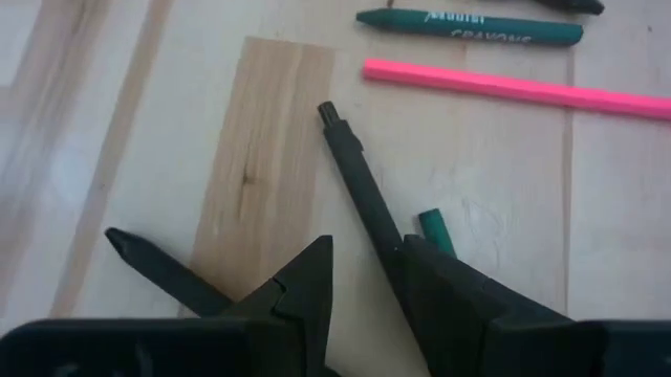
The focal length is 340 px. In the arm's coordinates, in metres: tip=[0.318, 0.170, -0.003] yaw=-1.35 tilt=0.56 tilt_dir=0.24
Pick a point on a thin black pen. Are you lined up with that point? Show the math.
Thin black pen: pixel (361, 204)
Spot straight below the gripper: (366, 250)
Gap right in the picture ≈ -0.001 m
Gap up in the picture ≈ 0.017 m
Picture right, in the arm's axes = (cos(yaw), sin(yaw)) = (cos(-1.35), sin(-1.35)) = (0.219, -0.976)
Picture up, in the arm's axes = (-sin(yaw), cos(yaw)) = (0.976, 0.219)
Move = gap right * picture right + gap up * picture up = -0.001 * (0.219, -0.976) + 0.017 * (0.976, 0.219) = (0.016, 0.005) m
Target = tip + move = (0.318, 0.170) + (0.016, 0.005) = (0.334, 0.175) m
Length of the move = sqrt(0.016^2 + 0.005^2) = 0.017 m
Lined up (within 0.02 m)? 0.017 < 0.02, so yes
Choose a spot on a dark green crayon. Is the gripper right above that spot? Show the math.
Dark green crayon: pixel (469, 27)
Spot straight below the gripper: (366, 250)
Gap right in the picture ≈ 0.041 m
Gap up in the picture ≈ 0.087 m
Picture right, in the arm's axes = (cos(yaw), sin(yaw)) = (cos(-1.35), sin(-1.35)) = (0.219, -0.976)
Picture up, in the arm's axes = (-sin(yaw), cos(yaw)) = (0.976, 0.219)
Move = gap right * picture right + gap up * picture up = 0.041 * (0.219, -0.976) + 0.087 * (0.976, 0.219) = (0.094, -0.021) m
Target = tip + move = (0.318, 0.170) + (0.094, -0.021) = (0.412, 0.149) m
Length of the move = sqrt(0.094^2 + (-0.021)^2) = 0.096 m
Lined up (within 0.02 m)? 0.096 >= 0.02, so no
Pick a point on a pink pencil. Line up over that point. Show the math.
Pink pencil: pixel (520, 88)
Spot straight below the gripper: (366, 250)
Gap right in the picture ≈ 0.059 m
Gap up in the picture ≈ 0.062 m
Picture right, in the arm's axes = (cos(yaw), sin(yaw)) = (cos(-1.35), sin(-1.35)) = (0.219, -0.976)
Picture up, in the arm's axes = (-sin(yaw), cos(yaw)) = (0.976, 0.219)
Move = gap right * picture right + gap up * picture up = 0.059 * (0.219, -0.976) + 0.062 * (0.976, 0.219) = (0.073, -0.044) m
Target = tip + move = (0.318, 0.170) + (0.073, -0.044) = (0.391, 0.126) m
Length of the move = sqrt(0.073^2 + (-0.044)^2) = 0.085 m
Lined up to begin with (within 0.02 m)? 0.085 >= 0.02, so no
